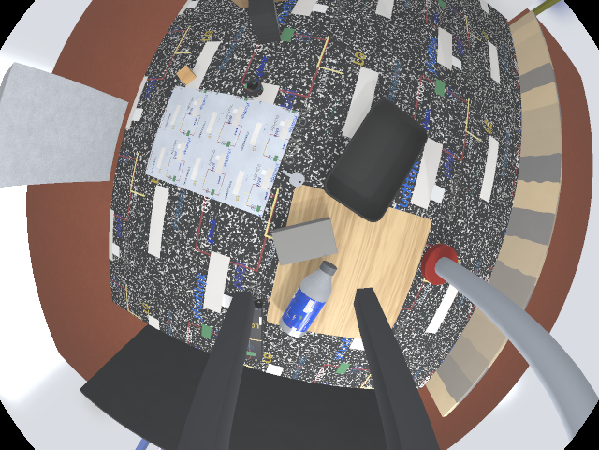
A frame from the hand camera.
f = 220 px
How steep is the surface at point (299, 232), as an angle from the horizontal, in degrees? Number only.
1
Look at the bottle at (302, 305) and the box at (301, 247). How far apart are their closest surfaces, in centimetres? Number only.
0.9
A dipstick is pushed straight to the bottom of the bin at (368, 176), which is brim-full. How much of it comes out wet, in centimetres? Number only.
3.4
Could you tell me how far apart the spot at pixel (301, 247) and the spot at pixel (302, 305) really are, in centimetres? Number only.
10.4
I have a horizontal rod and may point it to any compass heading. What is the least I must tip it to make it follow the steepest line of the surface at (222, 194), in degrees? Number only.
0
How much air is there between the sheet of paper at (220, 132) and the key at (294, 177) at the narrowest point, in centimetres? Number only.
0.9
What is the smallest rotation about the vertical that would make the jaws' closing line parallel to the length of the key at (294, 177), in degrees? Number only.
35
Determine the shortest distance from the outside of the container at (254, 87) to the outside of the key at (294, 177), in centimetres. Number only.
15.8
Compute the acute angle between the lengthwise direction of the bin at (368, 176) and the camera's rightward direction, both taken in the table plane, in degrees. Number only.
58
